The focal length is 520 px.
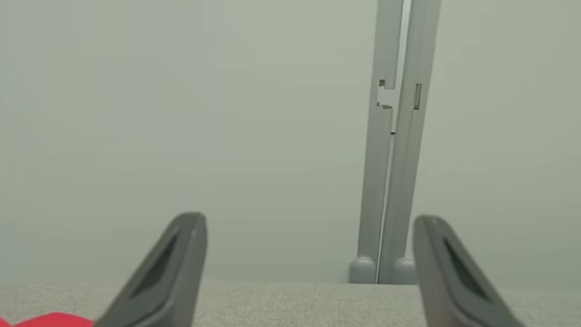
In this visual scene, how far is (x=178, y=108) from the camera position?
2.298 ft

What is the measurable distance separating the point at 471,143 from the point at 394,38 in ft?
0.591

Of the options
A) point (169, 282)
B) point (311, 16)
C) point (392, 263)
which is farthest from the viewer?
point (392, 263)

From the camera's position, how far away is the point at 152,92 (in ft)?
2.280

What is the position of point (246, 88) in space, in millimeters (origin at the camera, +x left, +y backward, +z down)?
(58, -692, -100)

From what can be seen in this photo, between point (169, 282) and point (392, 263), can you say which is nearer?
point (169, 282)

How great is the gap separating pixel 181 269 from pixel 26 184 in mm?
742

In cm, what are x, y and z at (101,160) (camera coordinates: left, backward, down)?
(26.6, -72.3, -0.5)

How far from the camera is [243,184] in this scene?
2.399ft

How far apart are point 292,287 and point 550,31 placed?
479mm

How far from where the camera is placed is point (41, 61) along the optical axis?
2.244ft

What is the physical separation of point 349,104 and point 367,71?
49mm

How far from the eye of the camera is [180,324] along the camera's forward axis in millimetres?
82

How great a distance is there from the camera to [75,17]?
0.668 metres

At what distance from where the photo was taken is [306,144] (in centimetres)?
71.3

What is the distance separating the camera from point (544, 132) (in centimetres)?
70.1

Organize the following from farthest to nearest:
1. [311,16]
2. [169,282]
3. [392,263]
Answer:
[392,263] > [311,16] > [169,282]

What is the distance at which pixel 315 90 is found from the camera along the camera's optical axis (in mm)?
691

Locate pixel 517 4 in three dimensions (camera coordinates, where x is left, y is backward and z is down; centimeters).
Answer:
(-28.6, -65.3, -20.0)

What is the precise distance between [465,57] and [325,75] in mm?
183

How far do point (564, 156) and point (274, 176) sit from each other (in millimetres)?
405

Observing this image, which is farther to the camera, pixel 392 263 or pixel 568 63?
pixel 392 263
